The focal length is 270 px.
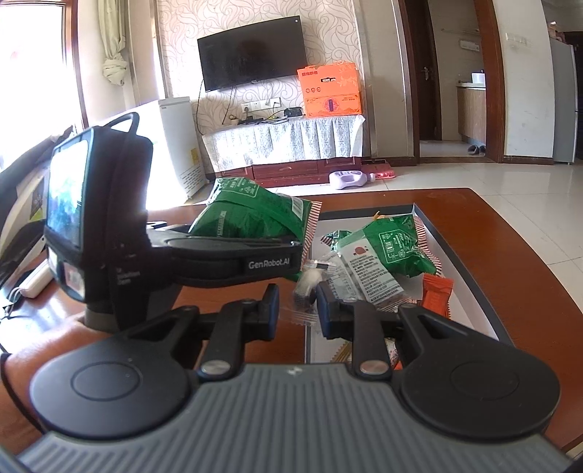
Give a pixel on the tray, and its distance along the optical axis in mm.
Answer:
[459, 283], 251 mm

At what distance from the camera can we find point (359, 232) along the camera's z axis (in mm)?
285

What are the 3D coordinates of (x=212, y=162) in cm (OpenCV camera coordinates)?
(-68.4, -52.3, 212.5)

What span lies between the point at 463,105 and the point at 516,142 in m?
1.121

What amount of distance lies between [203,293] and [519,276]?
1.423 ft

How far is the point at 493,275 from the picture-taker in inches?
11.12

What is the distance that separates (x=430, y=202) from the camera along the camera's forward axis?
496 millimetres

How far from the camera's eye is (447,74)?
9.317 feet

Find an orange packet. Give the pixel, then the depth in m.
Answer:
(435, 295), 0.225 m

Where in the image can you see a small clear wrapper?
[304, 287]

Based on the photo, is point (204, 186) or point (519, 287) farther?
point (204, 186)

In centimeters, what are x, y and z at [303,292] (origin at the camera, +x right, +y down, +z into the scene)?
(0.4, 3.4, 13.6)

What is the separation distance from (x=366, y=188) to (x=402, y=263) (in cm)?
169.0

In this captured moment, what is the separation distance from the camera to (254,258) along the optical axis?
0.524 ft

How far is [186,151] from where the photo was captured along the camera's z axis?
2162 millimetres

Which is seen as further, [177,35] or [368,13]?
[177,35]

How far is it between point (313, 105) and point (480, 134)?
2215mm

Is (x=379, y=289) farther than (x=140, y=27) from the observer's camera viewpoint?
No

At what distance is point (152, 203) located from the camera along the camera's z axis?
213.2 centimetres

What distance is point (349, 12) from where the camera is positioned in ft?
5.743

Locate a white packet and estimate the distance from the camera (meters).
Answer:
[368,273], 0.243 meters
